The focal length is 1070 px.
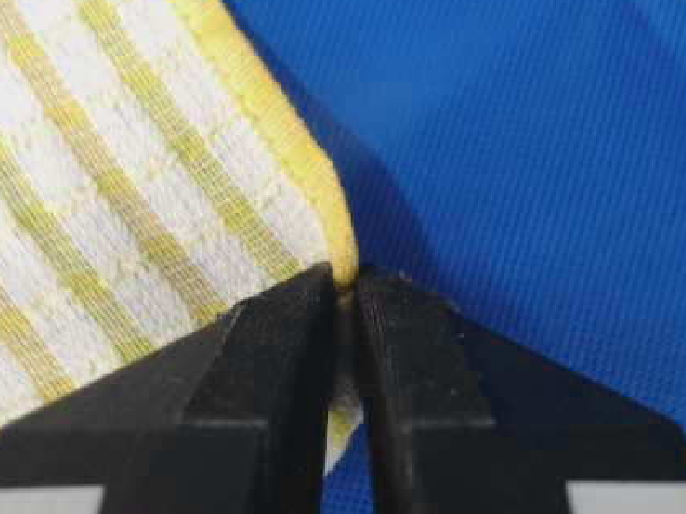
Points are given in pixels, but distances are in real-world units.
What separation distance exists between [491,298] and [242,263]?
1.53 inches

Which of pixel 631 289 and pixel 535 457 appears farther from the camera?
pixel 631 289

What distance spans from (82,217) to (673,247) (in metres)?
0.091

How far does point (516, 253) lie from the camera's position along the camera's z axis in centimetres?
16.3

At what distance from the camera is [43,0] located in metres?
0.172

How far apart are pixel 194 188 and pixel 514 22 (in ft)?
0.187

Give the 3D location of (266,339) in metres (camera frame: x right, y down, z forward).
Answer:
(-0.008, 0.009, 0.115)

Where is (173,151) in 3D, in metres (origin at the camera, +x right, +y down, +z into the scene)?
(-0.027, -0.017, 0.169)

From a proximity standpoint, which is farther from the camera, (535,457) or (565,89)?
(565,89)

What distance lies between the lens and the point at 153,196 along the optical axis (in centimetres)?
16.8

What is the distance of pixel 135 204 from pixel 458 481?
100mm

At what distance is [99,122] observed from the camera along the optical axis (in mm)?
169

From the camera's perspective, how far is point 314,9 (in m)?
0.170

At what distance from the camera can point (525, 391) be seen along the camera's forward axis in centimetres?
9.6

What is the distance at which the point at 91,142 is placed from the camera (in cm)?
16.9

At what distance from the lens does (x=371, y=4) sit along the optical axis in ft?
0.559

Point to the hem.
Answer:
[246, 109]
